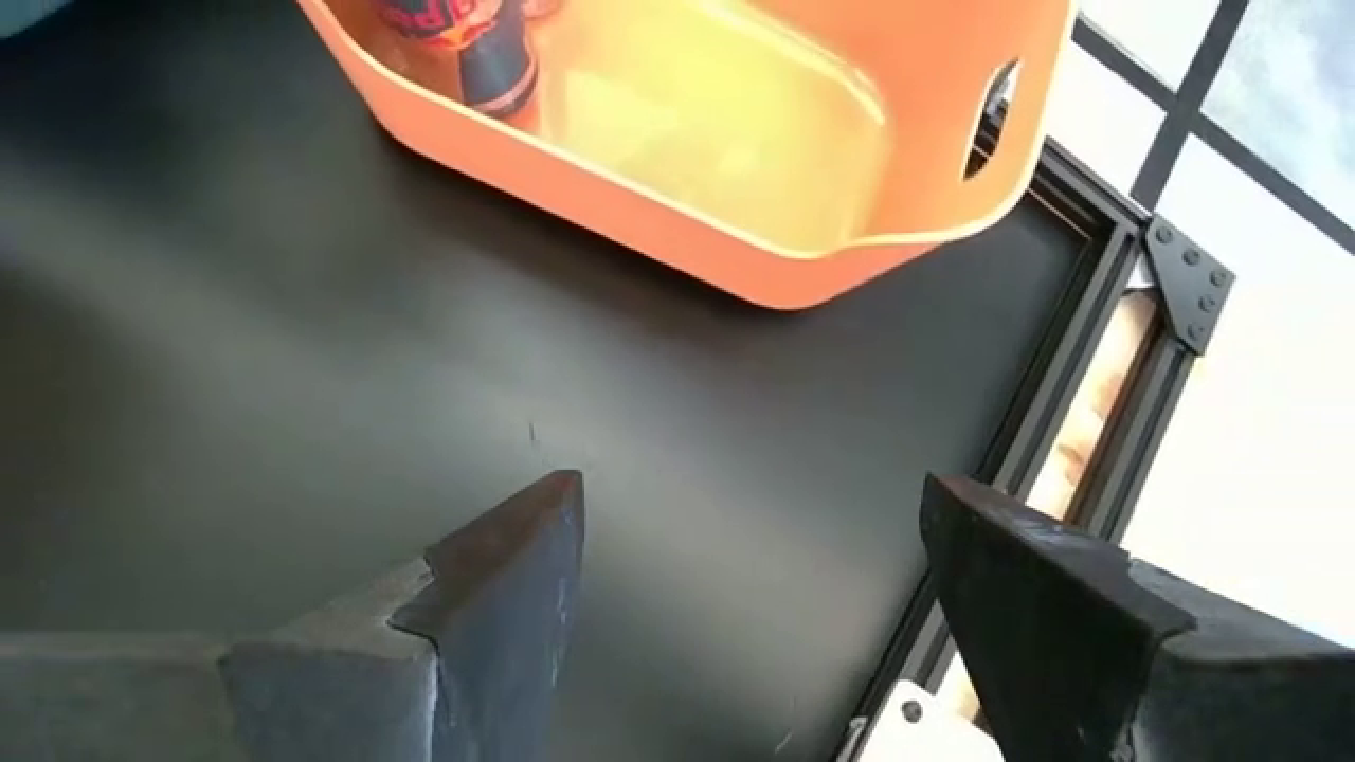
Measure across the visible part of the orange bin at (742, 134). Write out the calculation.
Actual size ≈ 24.9 cm
Edge pixels: (420, 154), (1038, 154)
Size in the image = 1038 - 420 = 618 px
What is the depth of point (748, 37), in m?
0.36
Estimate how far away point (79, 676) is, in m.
0.04
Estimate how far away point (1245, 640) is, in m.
0.06
